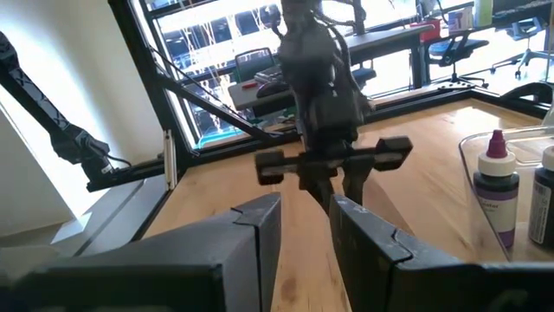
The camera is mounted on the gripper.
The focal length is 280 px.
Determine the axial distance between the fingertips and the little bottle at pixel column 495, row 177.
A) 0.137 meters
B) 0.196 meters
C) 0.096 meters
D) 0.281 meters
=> A)
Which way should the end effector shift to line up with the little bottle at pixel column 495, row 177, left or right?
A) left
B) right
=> B)
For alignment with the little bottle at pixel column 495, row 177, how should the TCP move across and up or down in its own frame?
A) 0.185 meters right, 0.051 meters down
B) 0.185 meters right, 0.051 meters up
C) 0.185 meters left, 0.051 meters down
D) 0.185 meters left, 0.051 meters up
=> A)
